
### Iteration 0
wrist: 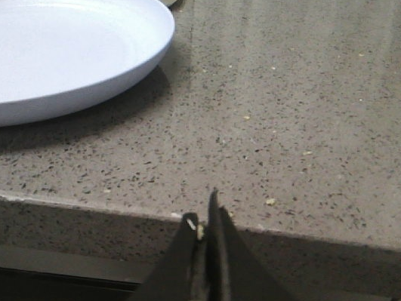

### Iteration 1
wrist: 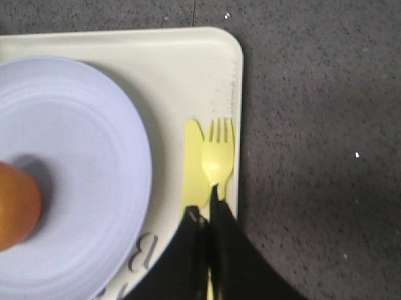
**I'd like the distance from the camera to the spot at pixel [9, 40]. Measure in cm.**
34.5

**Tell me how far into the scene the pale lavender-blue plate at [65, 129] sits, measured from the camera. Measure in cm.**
31.7

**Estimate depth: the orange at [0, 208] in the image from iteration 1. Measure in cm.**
25.1

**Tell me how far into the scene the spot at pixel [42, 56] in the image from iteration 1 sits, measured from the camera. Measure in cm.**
31.7

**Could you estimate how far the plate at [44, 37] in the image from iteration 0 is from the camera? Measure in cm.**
30.2

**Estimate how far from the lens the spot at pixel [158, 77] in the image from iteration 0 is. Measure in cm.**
27.1

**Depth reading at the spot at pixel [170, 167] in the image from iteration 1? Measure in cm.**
29.2

